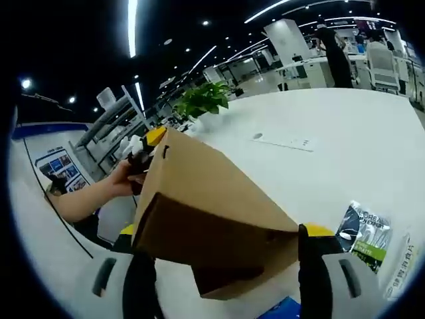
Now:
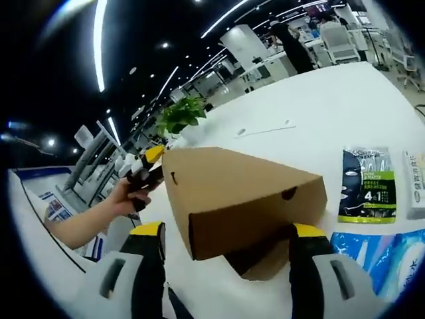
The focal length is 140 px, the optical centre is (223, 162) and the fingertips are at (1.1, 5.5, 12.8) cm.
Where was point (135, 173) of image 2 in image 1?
[136, 155]
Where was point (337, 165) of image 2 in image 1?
[334, 220]
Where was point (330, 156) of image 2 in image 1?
[332, 205]
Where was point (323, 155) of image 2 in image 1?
[325, 201]
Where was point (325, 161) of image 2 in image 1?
[326, 209]
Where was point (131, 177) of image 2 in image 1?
[131, 158]
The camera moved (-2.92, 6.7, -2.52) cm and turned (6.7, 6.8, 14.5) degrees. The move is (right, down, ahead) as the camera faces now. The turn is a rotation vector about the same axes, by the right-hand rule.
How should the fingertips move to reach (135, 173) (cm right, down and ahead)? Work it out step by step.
Match in image 1: (136, 155)
Lens distortion: too large to triangulate
Depth: about 26.2 cm
Right of the camera: about -19.3 cm
Down from the camera: about 2.3 cm
Offset = (right, down, depth) - fingertips = (-19.3, 2.3, 26.2) - (1.1, 5.5, 12.8) = (-20.4, -3.2, 13.4) cm
Would closing now pinch that exact spot? no
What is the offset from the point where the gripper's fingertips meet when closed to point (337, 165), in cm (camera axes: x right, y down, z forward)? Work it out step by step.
Match in image 1: (334, 220)
Lens distortion: too large to triangulate
Depth: about 21.4 cm
Right of the camera: about 22.9 cm
Down from the camera: about 0.6 cm
Offset = (right, down, depth) - fingertips = (22.9, 0.6, 21.4) - (1.1, 5.5, 12.8) = (21.8, -4.9, 8.6) cm
Would closing now pinch that exact spot? no
